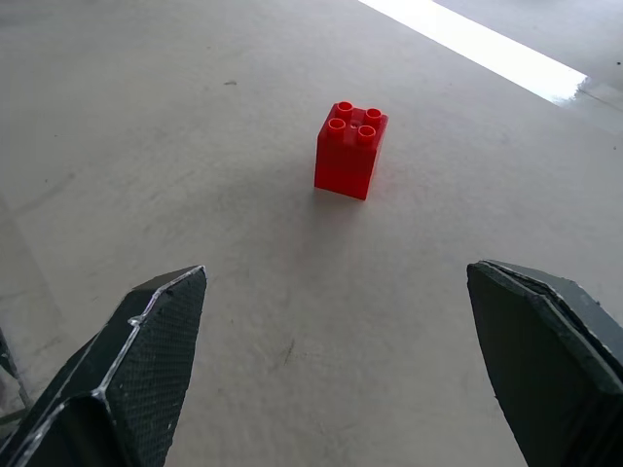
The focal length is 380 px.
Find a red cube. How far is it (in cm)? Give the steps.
Location: (350, 150)
Edge pixels: (335, 192), (358, 107)
Size in pixels = √((358 − 335)² + (192 − 107)²) = 88 px
Actual size ≈ 4.7 cm
Depth = focal length × actual size / size in pixels = 380 × 4.7 / 88 = 20.3 cm
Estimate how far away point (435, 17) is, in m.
0.34
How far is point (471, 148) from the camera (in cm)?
23.6
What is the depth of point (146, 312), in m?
0.07
